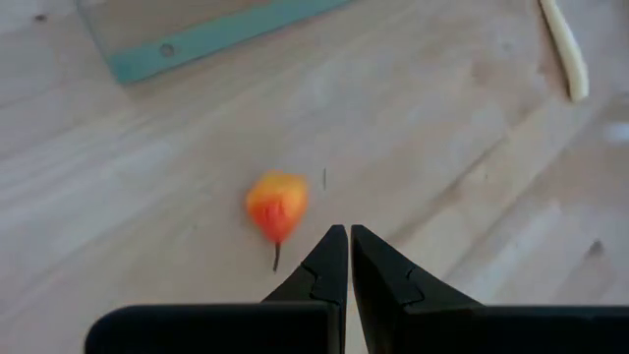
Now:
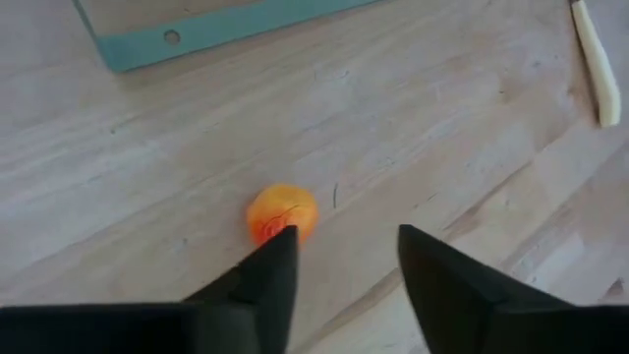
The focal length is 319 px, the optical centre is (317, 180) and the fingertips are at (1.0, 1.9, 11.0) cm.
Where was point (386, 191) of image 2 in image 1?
[371, 172]
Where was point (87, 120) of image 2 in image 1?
[102, 127]
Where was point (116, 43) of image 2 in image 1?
[121, 59]
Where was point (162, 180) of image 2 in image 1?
[170, 175]
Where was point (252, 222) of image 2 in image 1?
[251, 207]
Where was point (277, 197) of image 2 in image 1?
[272, 183]
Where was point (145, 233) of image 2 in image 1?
[159, 222]
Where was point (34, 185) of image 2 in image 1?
[60, 187]
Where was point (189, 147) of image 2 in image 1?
[191, 145]
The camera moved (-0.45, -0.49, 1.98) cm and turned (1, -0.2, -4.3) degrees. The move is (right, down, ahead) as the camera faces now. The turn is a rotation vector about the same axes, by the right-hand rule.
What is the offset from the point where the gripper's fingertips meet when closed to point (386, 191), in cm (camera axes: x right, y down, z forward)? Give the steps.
Same point in image 1: (371, 172)
Lens distortion: small
Corrected for the turn = (371, 172) rotated by (-1, 0.2, 4.3) degrees = (372, 182)
Shift in x = 372 − 386 = -14 px
Pixels from centre = 372 − 317 = 55 px
Depth = (focal length × move right − pixels from centre × move ahead) ÷ shift = (319 × (-0.45) − 55 × 1.98) ÷ (-14) = (-143.55 − 108.9) ÷ (-14) = -252.45 ÷ (-14) = 18.0 cm
Right of the camera = (x − centre x) × depth ÷ focal length = (386 − 317) × 18.0 ÷ 319 = 3.9 cm
Down from the camera = (y − centre y) × depth ÷ focal length = (191 − 180) × 18.0 ÷ 319 = 0.6 cm
Offset = (right, down, depth) − fingertips = (3.9, 0.6, 18.0) − (1.0, 1.9, 11.0) = (2.9, -1.3, 7.0) cm
Between the fingers? no
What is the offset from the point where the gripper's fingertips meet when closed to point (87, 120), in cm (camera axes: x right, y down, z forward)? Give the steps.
Same point in image 1: (102, 127)
Lens distortion: small
Corrected for the turn = (102, 127) rotated by (-1, 0.2, 4.3) degrees = (109, 117)
Shift in x = 109 − 87 = 22 px
Pixels from centre = 109 − 317 = -208 px
Depth = (focal length × move right − pixels from centre × move ahead) ÷ shift = (319 × (-0.45) − (-208) × 1.98) ÷ 22 = (-143.55 − (-411.84)) ÷ 22 = 268.29 ÷ 22 = 12.2 cm
Right of the camera = (x − centre x) × depth ÷ focal length = (87 − 317) × 12.2 ÷ 319 = -8.8 cm
Down from the camera = (y − centre y) × depth ÷ focal length = (120 − 180) × 12.2 ÷ 319 = -2.3 cm
Offset = (right, down, depth) − fingertips = (-8.8, -2.3, 12.2) − (1.0, 1.9, 11.0) = (-9.8, -4.2, 1.2) cm
Between the fingers? no
